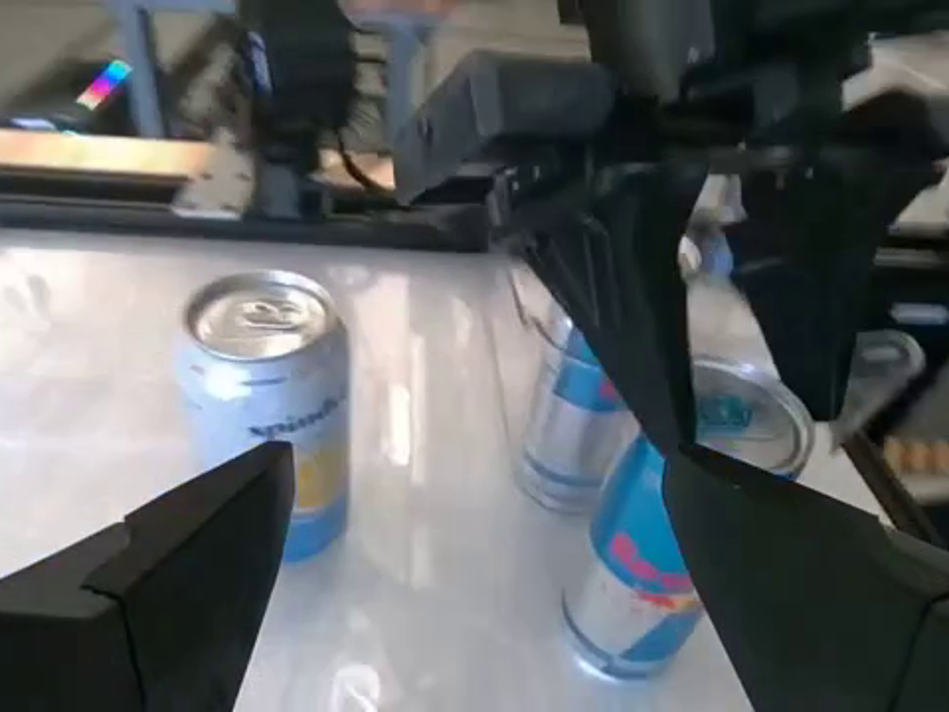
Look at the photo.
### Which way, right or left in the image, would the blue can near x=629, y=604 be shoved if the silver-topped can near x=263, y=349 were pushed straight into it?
right

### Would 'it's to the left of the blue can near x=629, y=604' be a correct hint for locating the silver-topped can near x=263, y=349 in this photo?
yes

